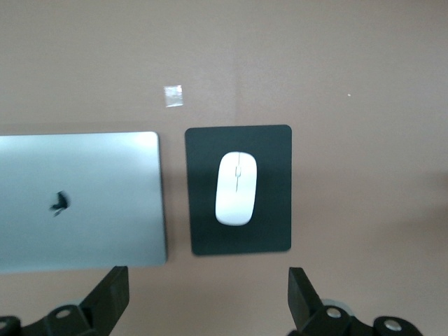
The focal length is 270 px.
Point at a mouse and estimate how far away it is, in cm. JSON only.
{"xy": [236, 173], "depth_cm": 42.4}
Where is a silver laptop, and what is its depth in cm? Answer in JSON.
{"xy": [81, 206], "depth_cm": 41.1}
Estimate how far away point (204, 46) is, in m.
0.393
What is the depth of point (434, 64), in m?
0.413
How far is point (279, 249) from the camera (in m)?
0.449
